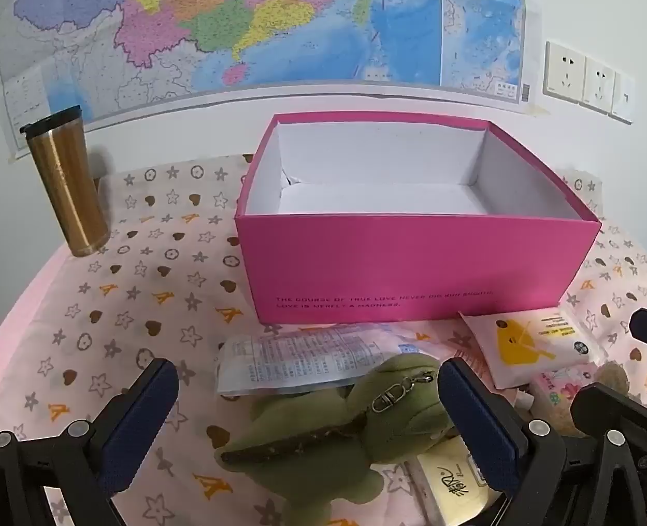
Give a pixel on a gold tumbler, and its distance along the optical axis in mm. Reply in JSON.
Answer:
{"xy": [68, 184], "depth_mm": 294}

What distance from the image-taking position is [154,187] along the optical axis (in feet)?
1.386

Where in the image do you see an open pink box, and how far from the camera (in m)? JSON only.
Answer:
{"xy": [411, 261], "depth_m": 0.214}

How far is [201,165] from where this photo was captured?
419 mm

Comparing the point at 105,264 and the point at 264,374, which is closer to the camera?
the point at 264,374

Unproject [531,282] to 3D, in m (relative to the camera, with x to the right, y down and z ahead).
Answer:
(0.179, 0.016, 0.232)

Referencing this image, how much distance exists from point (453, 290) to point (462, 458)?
0.420 ft

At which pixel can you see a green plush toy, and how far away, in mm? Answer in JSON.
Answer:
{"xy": [332, 443], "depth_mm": 134}

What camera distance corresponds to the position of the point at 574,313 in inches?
9.88

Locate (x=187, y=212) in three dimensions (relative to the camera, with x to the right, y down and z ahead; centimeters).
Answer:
(-18.8, -7.1, 41.3)

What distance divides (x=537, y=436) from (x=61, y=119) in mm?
463

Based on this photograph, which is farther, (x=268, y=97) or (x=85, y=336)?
(x=268, y=97)

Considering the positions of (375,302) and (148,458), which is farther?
(375,302)

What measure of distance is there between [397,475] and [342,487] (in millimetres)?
53

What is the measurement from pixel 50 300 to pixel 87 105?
1.044 feet

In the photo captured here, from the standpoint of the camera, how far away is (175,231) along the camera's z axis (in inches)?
14.94

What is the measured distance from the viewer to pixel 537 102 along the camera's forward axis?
36.3 cm

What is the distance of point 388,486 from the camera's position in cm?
15.6

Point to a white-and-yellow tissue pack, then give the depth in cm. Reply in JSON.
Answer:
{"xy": [530, 340], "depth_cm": 21.6}

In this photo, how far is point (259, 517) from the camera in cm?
14.0

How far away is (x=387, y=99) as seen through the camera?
386mm
